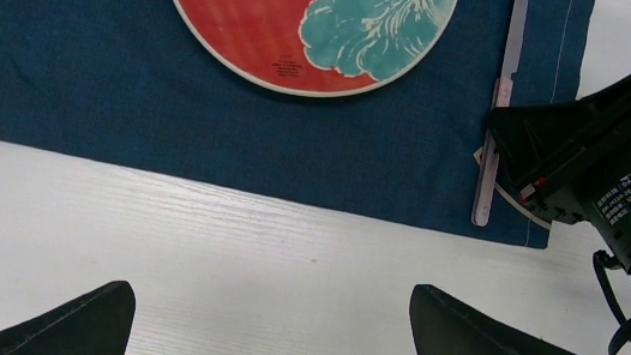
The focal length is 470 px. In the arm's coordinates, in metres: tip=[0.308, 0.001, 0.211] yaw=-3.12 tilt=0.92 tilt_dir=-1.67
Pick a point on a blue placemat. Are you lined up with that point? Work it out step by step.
Blue placemat: pixel (73, 58)
Spot straight below the gripper: (240, 269)
Offset right in the image ≈ -0.117 m
Offset up in the image ≈ 0.147 m
Image right, in the arm's axes = (cos(yaw), sin(yaw)) = (cos(-3.12), sin(-3.12)) = (-1.000, -0.022)
Image up, in the arm's axes = (-sin(yaw), cos(yaw)) = (0.022, -1.000)
Move = offset right * image right + offset up * image up = -0.117 * (-1.000, -0.022) + 0.147 * (0.022, -1.000) = (0.120, -0.144) m
Target = tip + move = (0.308, 0.001) + (0.120, -0.144) = (0.428, -0.143) m
Distance to move = sqrt(0.120^2 + (-0.144)^2) = 0.187 m
Lined up (within 0.02 m)? 0.187 >= 0.02, so no
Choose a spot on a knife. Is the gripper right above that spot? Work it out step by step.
Knife: pixel (503, 92)
Spot straight below the gripper: (240, 269)
Offset right in the image ≈ 0.199 m
Offset up in the image ≈ 0.136 m
Image right, in the arm's axes = (cos(yaw), sin(yaw)) = (cos(-3.12), sin(-3.12)) = (-1.000, -0.022)
Image up, in the arm's axes = (-sin(yaw), cos(yaw)) = (0.022, -1.000)
Move = offset right * image right + offset up * image up = 0.199 * (-1.000, -0.022) + 0.136 * (0.022, -1.000) = (-0.196, -0.140) m
Target = tip + move = (0.308, 0.001) + (-0.196, -0.140) = (0.112, -0.139) m
Distance to move = sqrt((-0.196)^2 + (-0.140)^2) = 0.241 m
Lined up (within 0.02 m)? 0.241 >= 0.02, so no
